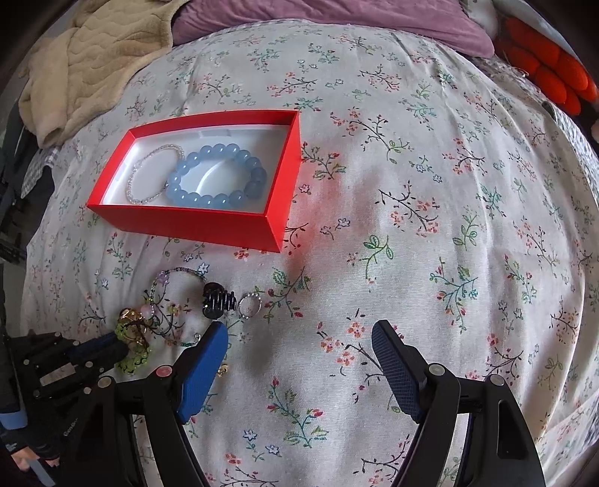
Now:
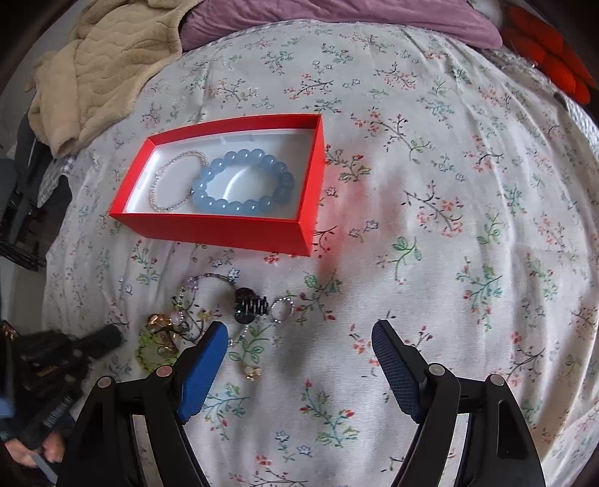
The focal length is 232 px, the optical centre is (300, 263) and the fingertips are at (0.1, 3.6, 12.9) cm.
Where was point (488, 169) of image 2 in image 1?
[467, 172]
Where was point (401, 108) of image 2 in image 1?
[382, 109]
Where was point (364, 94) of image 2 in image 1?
[346, 94]
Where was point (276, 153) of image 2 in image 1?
[250, 148]
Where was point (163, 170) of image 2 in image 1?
[141, 163]
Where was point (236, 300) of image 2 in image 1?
[203, 295]
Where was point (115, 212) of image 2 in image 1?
[92, 203]
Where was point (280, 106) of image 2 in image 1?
[261, 103]
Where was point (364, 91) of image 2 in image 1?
[346, 91]
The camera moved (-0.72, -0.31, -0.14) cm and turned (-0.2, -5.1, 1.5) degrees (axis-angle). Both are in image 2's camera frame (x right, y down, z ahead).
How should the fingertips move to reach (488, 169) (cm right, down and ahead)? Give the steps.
Match in image 1: (467, 172)
Lens distortion: too large to triangulate
Depth ≈ 15.8 cm
Right of the camera ≈ 18.6 cm
Down from the camera ≈ -9.3 cm
From the fingertips = (right, down, depth) - fingertips = (18.6, -9.3, 15.8) - (0.1, 3.6, 12.9) = (18.5, -12.9, 2.9) cm
Between the fingers? no
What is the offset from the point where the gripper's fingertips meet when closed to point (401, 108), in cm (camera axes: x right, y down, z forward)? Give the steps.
Match in image 1: (382, 109)
Lens distortion: too large to triangulate
Depth ≈ 18.9 cm
Right of the camera ≈ 10.8 cm
Down from the camera ≈ -16.5 cm
From the fingertips = (right, down, depth) - fingertips = (10.8, -16.5, 18.9) - (0.1, 3.6, 12.9) = (10.7, -20.1, 6.0) cm
Between the fingers? no
